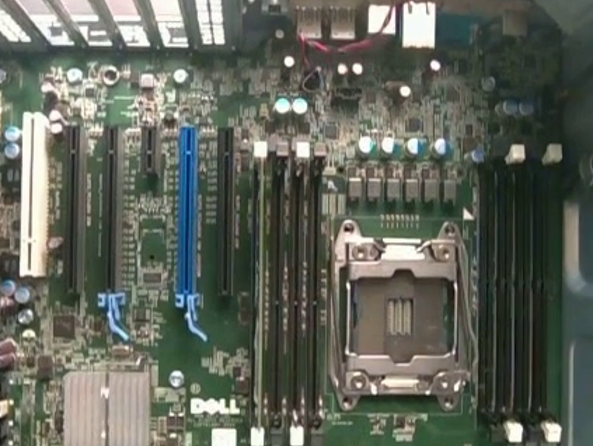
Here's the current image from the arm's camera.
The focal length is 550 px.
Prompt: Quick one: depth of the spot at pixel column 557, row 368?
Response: About 0.314 metres

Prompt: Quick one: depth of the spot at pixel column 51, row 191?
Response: About 0.295 metres

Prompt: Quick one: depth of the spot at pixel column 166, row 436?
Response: About 0.289 metres

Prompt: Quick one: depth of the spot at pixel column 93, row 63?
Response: About 0.304 metres

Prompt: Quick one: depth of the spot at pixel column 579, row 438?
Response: About 0.298 metres

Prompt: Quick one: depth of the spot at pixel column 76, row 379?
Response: About 0.280 metres

